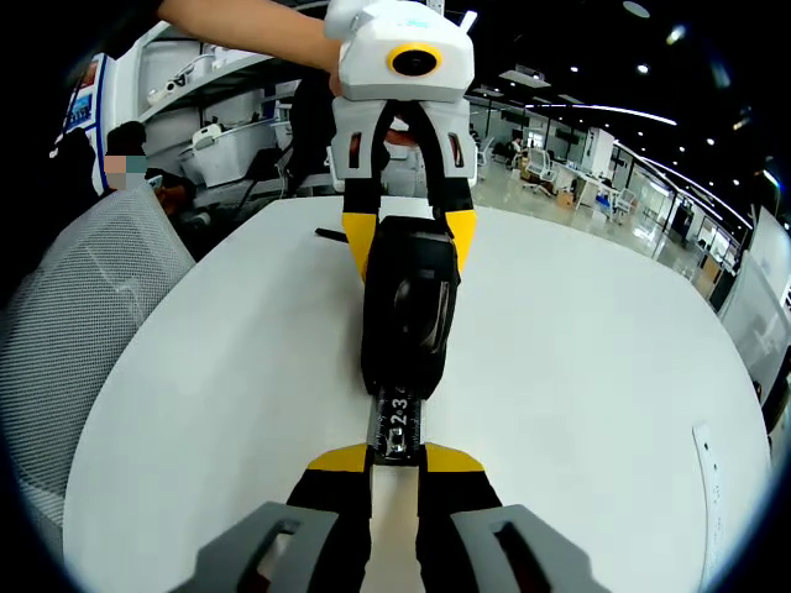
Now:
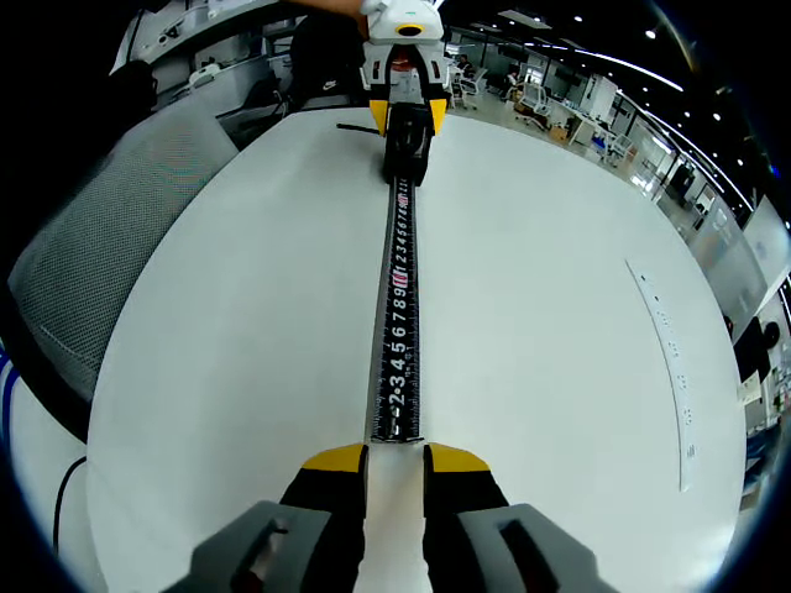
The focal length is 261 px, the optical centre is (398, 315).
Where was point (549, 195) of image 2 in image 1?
[610, 346]
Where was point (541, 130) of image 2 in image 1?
[548, 197]
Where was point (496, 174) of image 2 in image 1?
[539, 325]
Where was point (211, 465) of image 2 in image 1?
out of view
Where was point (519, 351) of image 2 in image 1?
out of view
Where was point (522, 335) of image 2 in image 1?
out of view
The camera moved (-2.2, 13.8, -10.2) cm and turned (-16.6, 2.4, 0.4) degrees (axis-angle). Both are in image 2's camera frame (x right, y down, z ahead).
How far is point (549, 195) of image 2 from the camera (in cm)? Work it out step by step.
In image 1: (610, 346)
Lens distortion: too large to triangulate
Depth ≈ 28.9 cm
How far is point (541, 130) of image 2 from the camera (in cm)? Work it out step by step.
In image 1: (548, 197)
Lens distortion: too large to triangulate
Depth ≈ 265.7 cm
